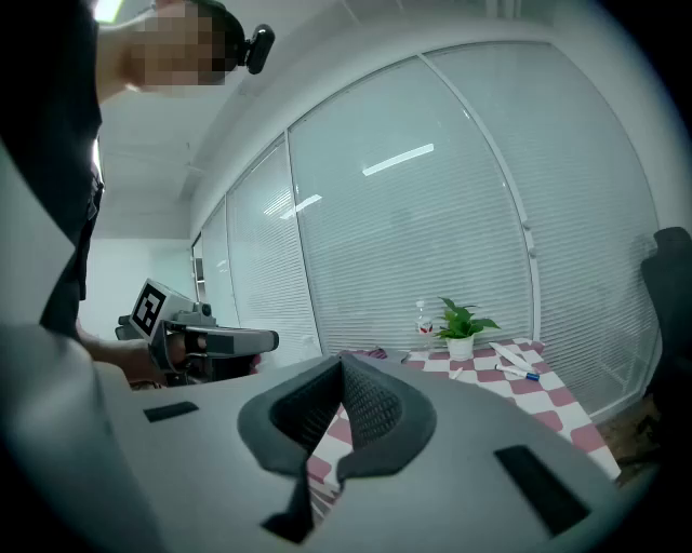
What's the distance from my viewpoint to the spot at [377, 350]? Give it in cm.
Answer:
The camera is 70.0cm from the spot at [377, 350].
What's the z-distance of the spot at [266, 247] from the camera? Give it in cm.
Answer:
Approximately 117.2cm.
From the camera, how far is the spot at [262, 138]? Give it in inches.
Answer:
Estimated at 45.3in.
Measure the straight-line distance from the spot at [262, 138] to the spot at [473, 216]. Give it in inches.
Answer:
My estimate is 68.7in.
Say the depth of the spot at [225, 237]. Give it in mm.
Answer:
1584mm from the camera.
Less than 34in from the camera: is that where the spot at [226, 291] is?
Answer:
No.
